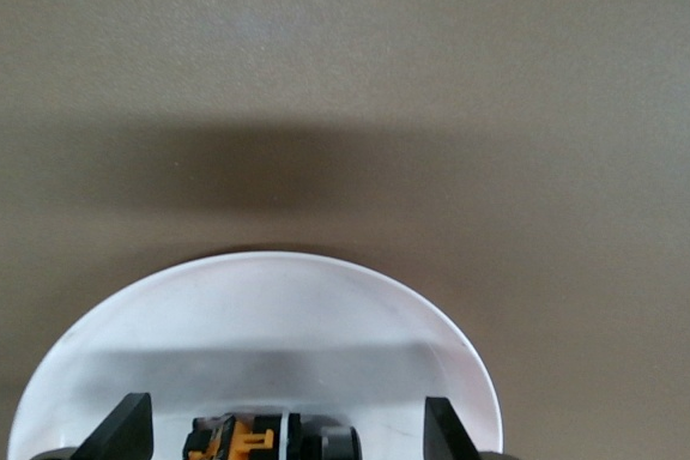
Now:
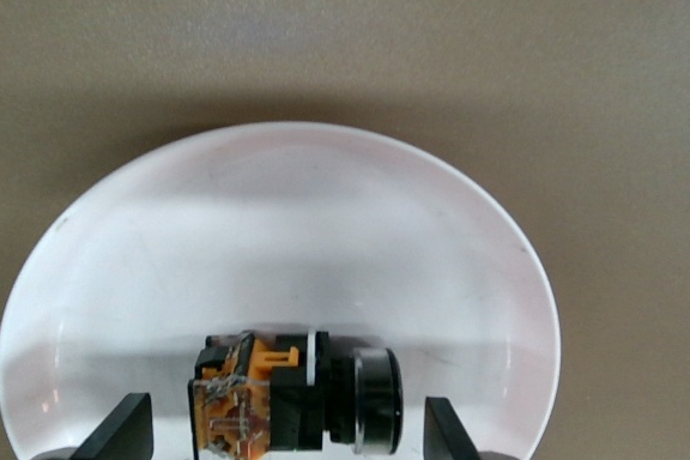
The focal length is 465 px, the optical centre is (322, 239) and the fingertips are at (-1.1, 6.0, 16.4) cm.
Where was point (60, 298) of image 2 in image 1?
[64, 393]
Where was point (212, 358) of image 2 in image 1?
[198, 443]
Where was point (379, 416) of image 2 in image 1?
out of view
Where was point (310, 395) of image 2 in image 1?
out of view
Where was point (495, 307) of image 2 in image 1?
[445, 386]
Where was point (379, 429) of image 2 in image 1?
out of view
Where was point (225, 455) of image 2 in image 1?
out of view
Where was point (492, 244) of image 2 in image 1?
[440, 336]
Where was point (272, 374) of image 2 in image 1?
[250, 455]
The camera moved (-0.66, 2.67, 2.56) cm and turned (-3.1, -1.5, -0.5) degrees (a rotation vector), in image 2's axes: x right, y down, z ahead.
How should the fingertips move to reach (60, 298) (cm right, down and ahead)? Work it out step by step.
Match in image 1: (64, 393)
Lens distortion: small
Corrected for the turn = (64, 393) rotated by (3.1, 1.5, 0.5) degrees = (82, 362)
Parallax in y = 362 - 298 = 64 px
Pixels from centre = 362 - 239 = 123 px
Depth = (focal length · move down - pixels from centre · move ahead) / parallax = (465 · 2.67 - 123 · 2.56) / 64 = (1241.55 - 314.88) / 64 = 926.67 / 64 = 14.5 cm
Right of the camera = (x - centre x) · depth / focal length = (60 - 322) · 14.5 / 465 = -8.2 cm
Down from the camera = (y - centre y) · depth / focal length = (298 - 239) · 14.5 / 465 = 1.8 cm
From the fingertips = (right, down, depth) - fingertips = (-8.2, 1.8, 14.5) - (-1.1, 6.0, 16.4) = (-7.1, -4.2, -1.9) cm
Between the fingers? no
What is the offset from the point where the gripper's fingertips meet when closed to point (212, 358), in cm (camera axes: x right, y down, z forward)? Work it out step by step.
Match in image 1: (198, 443)
Lens distortion: small
Corrected for the turn = (198, 443) rotated by (3.1, 1.5, 0.5) degrees = (212, 411)
Parallax in y = 411 - 358 = 53 px
Pixels from centre = 411 - 239 = 172 px
Depth = (focal length · move down - pixels from centre · move ahead) / parallax = (465 · 2.67 - 172 · 2.56) / 53 = (1241.55 - 440.32) / 53 = 801.23 / 53 = 15.1 cm
Right of the camera = (x - centre x) · depth / focal length = (212 - 322) · 15.1 / 465 = -3.6 cm
Down from the camera = (y - centre y) · depth / focal length = (358 - 239) · 15.1 / 465 = 3.9 cm
From the fingertips = (right, down, depth) - fingertips = (-3.6, 3.9, 15.1) - (-1.1, 6.0, 16.4) = (-2.5, -2.1, -1.3) cm
Between the fingers? no
